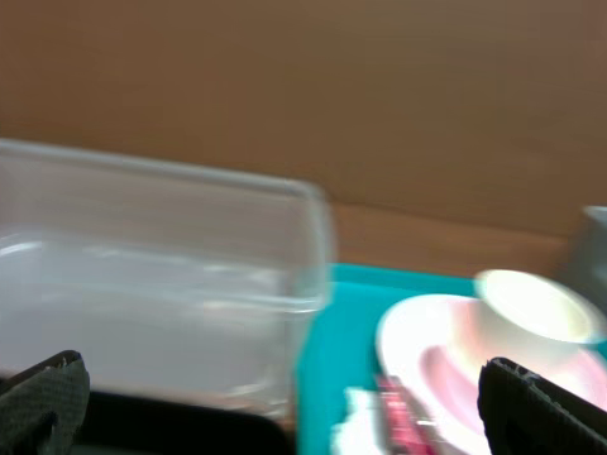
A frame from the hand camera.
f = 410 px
Tell me the distance from the camera to point [443, 379]. No need to be exact.
0.31m.
What's the camera depth reading for point [572, 137]? No need to be exact.
0.58m.
how far point [572, 137] from point [443, 355]
No need to be exact.
0.44m.
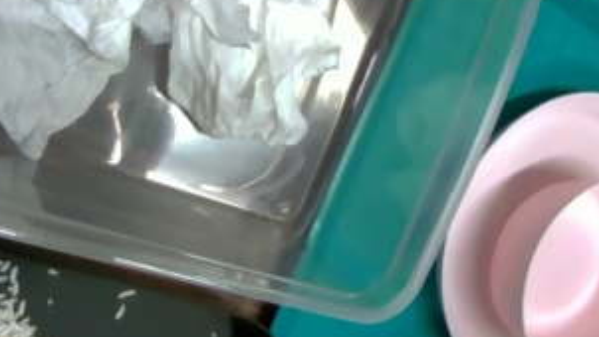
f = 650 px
Tell me the distance from the camera to point [377, 302]. No need to be exact.
0.23m.
What's the camera depth reading for point [278, 8]? No need to be exact.
0.27m.
how far point [455, 98] from point [278, 8]
No need to be exact.
0.08m.
